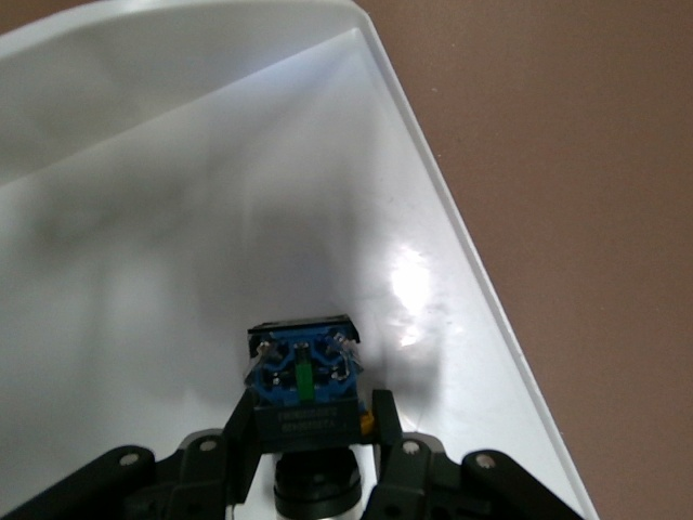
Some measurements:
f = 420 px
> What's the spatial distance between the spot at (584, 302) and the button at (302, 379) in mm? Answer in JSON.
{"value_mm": 179}
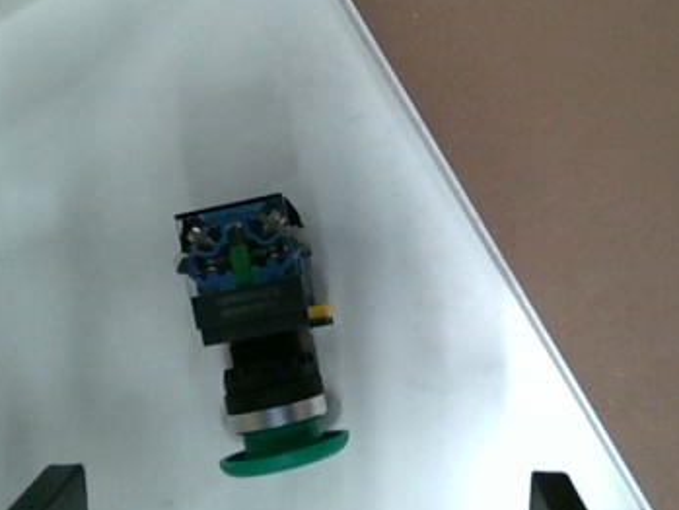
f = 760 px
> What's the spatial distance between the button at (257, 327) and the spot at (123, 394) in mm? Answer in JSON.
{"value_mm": 62}
